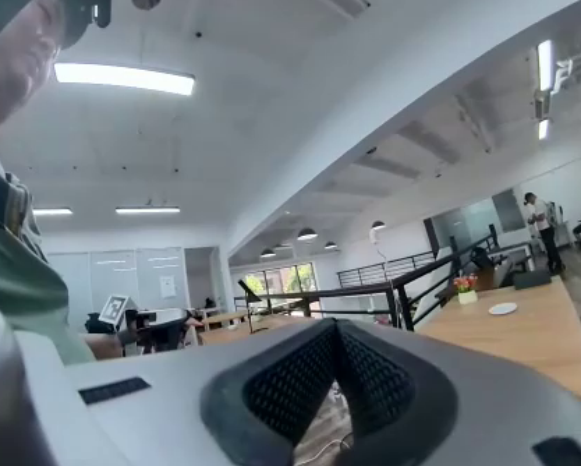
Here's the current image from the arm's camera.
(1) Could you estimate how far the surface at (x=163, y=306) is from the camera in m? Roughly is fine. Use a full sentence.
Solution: From where the picture was taken, the surface at (x=163, y=306) is about 4.6 meters away.
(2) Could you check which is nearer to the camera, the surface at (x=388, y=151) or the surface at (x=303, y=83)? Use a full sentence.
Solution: In this photo, of the surface at (x=388, y=151) and the surface at (x=303, y=83), the one closer to the camera is the surface at (x=303, y=83).
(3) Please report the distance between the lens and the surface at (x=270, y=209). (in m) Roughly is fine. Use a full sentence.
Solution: The image puts the surface at (x=270, y=209) at a depth of 3.1 meters.
